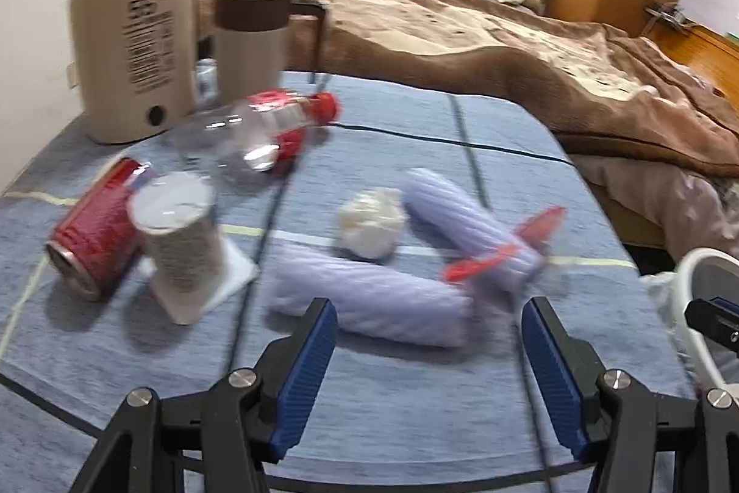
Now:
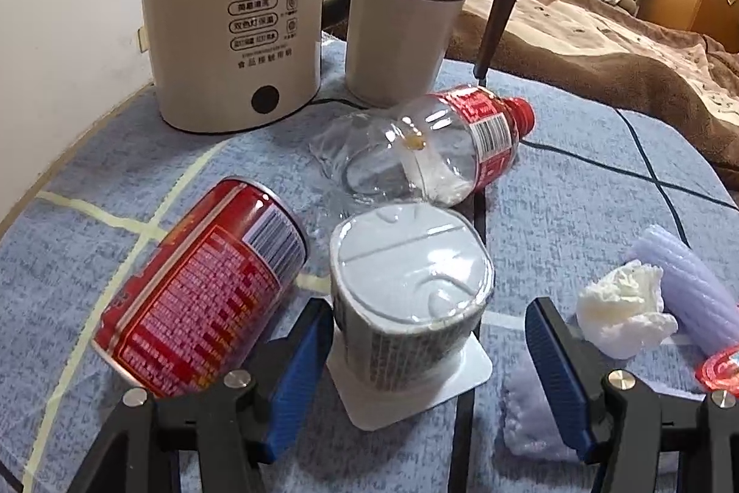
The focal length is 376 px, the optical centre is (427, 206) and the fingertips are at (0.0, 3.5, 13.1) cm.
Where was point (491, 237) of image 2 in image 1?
[291, 188]
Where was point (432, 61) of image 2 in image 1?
[269, 75]
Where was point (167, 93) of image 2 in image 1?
[91, 118]
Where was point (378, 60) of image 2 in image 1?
[231, 79]
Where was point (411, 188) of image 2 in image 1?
[243, 161]
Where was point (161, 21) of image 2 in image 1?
[85, 65]
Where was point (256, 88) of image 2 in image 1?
[149, 108]
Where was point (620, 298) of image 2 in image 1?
[358, 210]
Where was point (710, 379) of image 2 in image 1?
[452, 274]
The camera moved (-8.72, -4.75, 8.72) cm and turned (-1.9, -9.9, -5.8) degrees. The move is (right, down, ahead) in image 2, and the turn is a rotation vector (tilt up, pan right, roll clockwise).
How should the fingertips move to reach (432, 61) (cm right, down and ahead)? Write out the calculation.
In image 1: (269, 75)
Lens distortion: too large to triangulate
Estimated depth ≈ 26.4 cm
Right of the camera ≈ 0.4 cm
Down from the camera ≈ -10.8 cm
Offset = (right, down, depth) − fingertips = (0.4, -10.8, 26.4) − (0.0, 3.5, 13.1) = (0.4, -14.3, 13.3) cm
Is that point where the fingertips would close? no
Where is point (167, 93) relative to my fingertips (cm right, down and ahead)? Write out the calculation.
In image 1: (91, 118)
Lens distortion: too large to triangulate
Estimated depth ≈ 20.7 cm
Right of the camera ≈ -18.1 cm
Down from the camera ≈ -7.9 cm
Offset = (right, down, depth) − fingertips = (-18.1, -7.9, 20.7) − (0.0, 3.5, 13.1) = (-18.1, -11.4, 7.6) cm
Is that point where the fingertips would close? no
